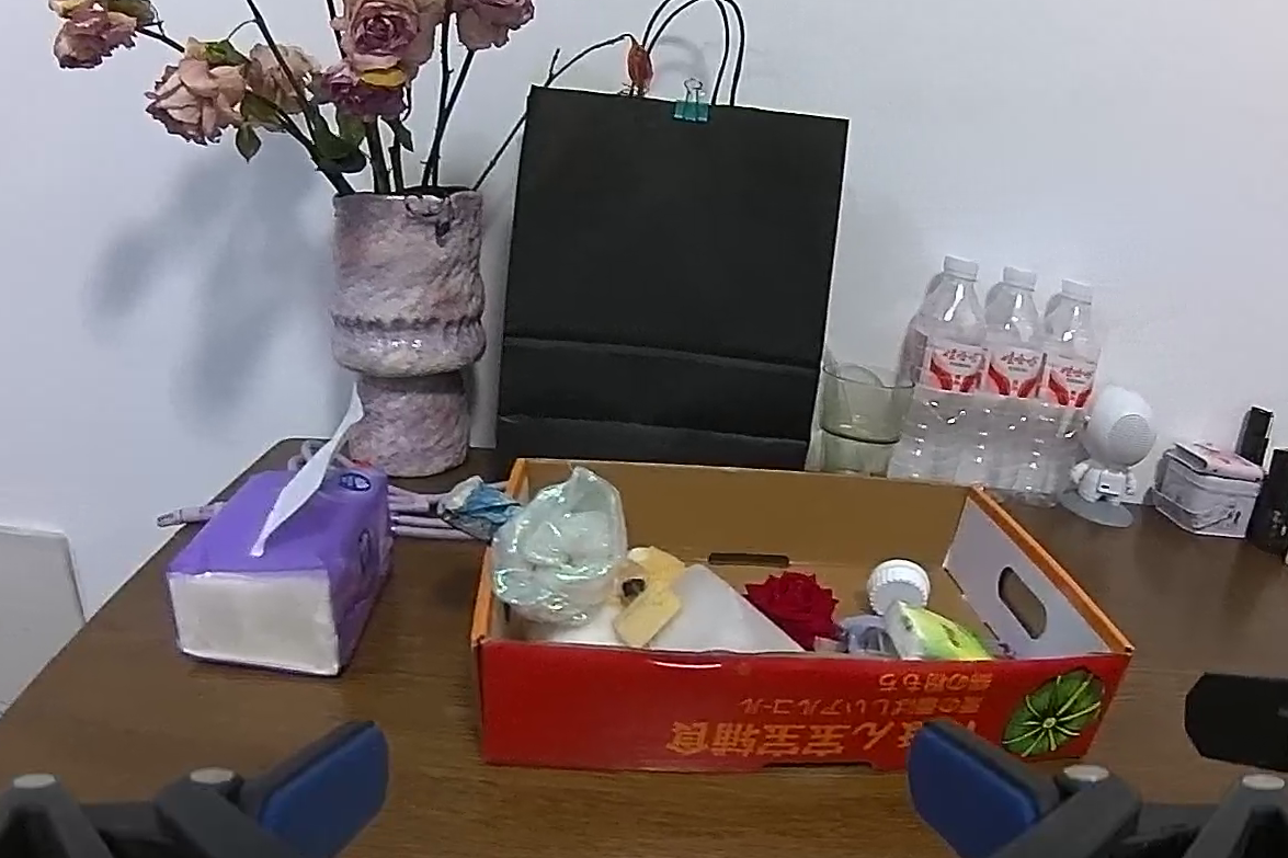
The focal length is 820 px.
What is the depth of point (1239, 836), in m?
0.069
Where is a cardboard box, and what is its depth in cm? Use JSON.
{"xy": [589, 708], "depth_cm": 35.9}
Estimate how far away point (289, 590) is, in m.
0.395
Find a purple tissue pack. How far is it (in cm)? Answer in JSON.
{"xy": [289, 609], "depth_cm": 40.0}
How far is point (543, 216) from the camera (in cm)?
59.3
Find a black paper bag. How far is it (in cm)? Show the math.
Location: (673, 253)
Edge pixels: (509, 269), (826, 300)
Size in pixels = sqrt((826 - 509)**2 + (300 - 269)**2) = 319 px
Real size ~ 24.9 cm
Depth = focal length * real size / size in pixels = 820 * 24.9 / 319 = 64.0 cm
